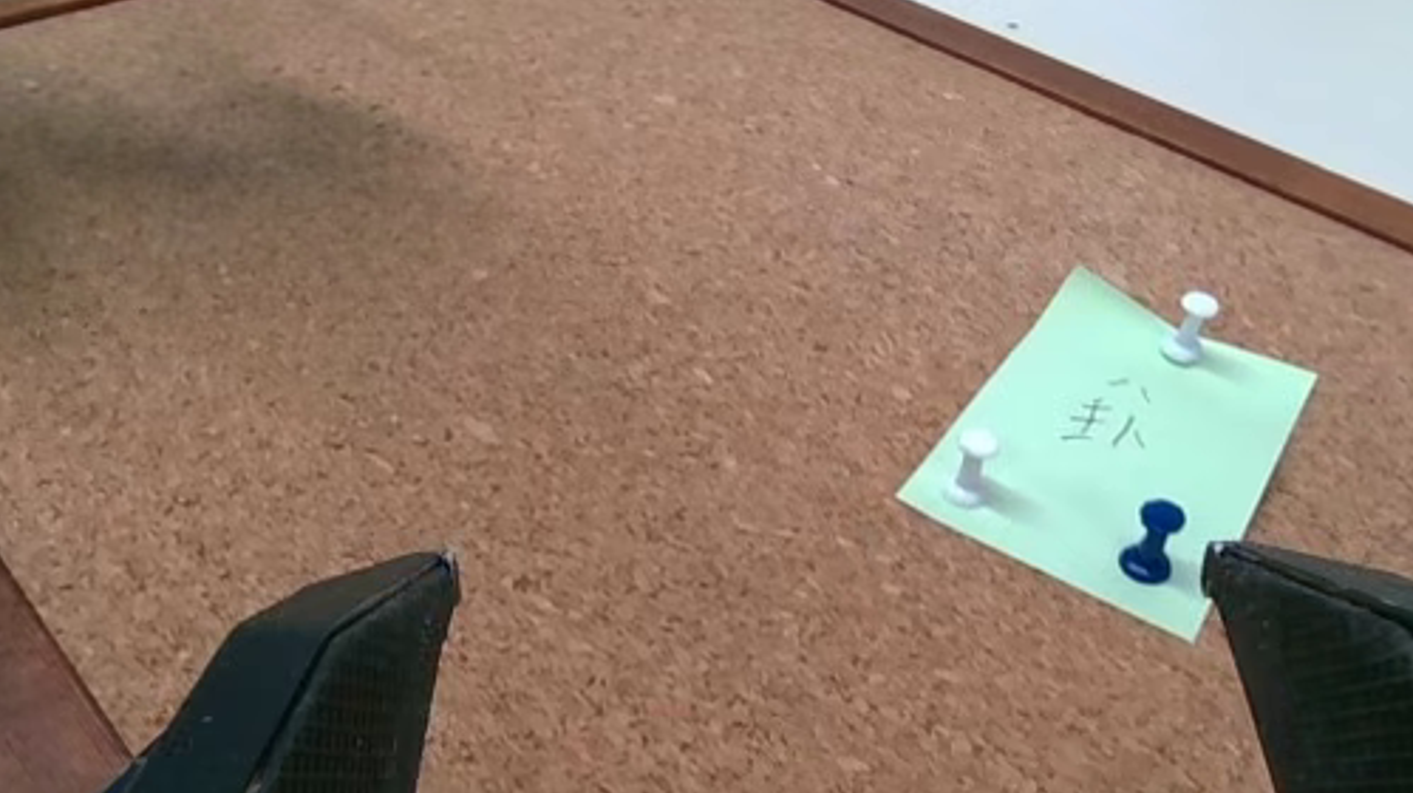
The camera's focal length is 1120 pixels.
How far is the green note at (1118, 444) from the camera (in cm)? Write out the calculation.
Real size ≈ 5.0 cm
Edge pixels: (986, 383), (1253, 508)
Size in pixels = √((1253 - 986)² + (508 - 383)²) = 295 px
Distance = focal length × real size / size in pixels = 1120 × 5.0 / 295 = 19.0 cm
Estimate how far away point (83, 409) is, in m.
0.189
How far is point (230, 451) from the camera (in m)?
0.183
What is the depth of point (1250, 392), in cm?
20.6
